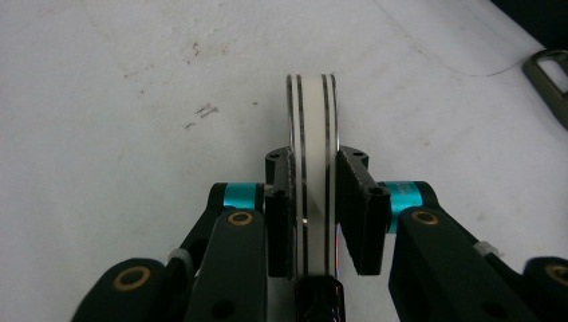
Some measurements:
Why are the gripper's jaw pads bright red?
They aren't red; they're black.
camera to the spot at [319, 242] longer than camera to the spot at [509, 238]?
no
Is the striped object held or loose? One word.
Held
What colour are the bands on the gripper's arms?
The bands are teal.
